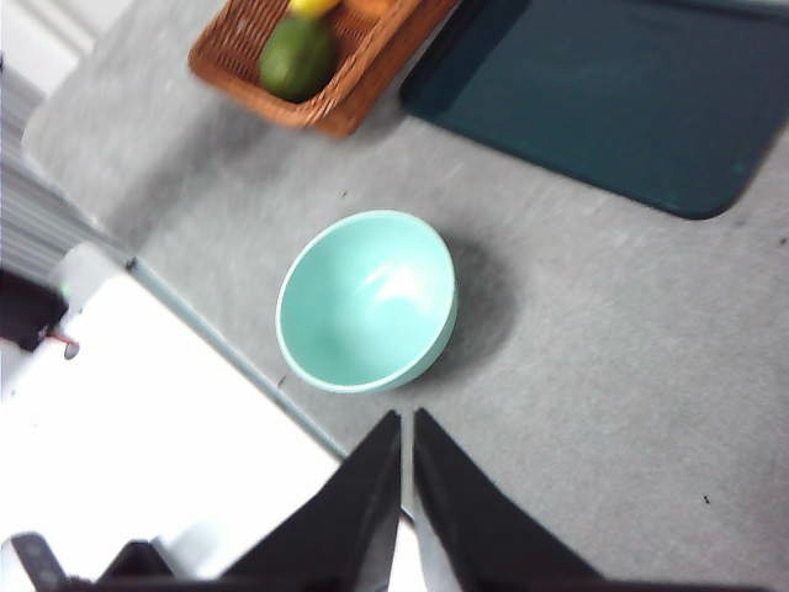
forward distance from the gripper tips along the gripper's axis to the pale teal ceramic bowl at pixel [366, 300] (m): 0.266
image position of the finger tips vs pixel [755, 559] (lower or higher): higher
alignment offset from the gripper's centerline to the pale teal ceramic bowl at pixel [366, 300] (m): left by 0.027 and down by 0.076
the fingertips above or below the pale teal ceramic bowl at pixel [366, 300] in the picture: below
